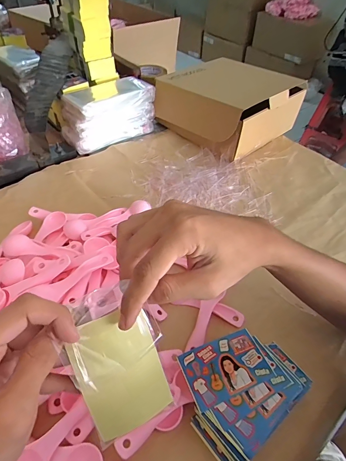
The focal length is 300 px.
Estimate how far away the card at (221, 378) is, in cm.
33.4
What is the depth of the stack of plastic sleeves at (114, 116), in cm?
68.1
